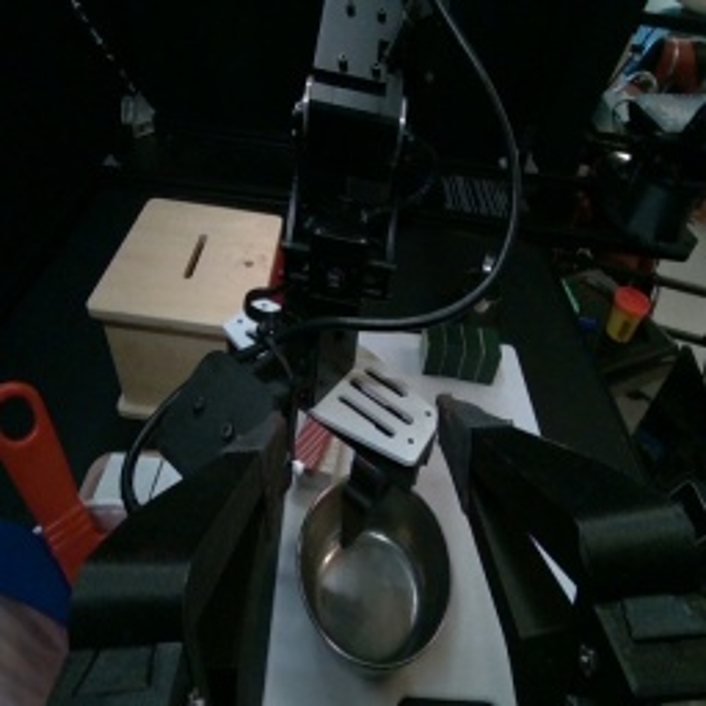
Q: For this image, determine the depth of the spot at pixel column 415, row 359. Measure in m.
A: 0.488 m
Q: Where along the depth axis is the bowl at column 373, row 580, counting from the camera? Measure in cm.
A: 33.9 cm
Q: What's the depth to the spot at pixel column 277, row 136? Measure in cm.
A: 74.7 cm
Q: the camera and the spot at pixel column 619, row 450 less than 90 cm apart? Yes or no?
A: yes
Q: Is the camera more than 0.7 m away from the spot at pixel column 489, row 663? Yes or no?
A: no
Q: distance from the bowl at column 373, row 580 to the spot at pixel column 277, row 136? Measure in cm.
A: 60.3 cm
